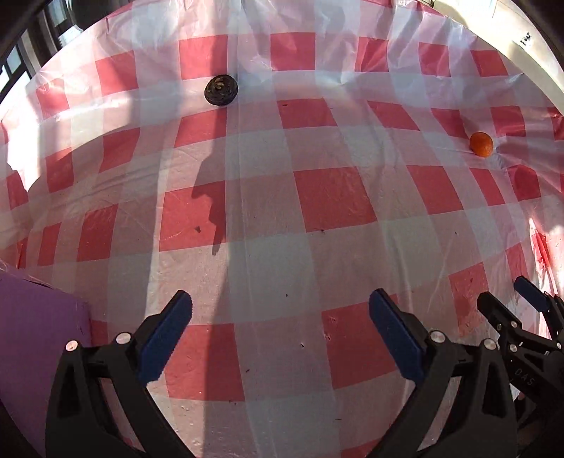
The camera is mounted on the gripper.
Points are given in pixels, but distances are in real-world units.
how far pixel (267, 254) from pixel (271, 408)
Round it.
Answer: 11 cm
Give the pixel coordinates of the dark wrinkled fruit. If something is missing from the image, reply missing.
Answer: (221, 90)
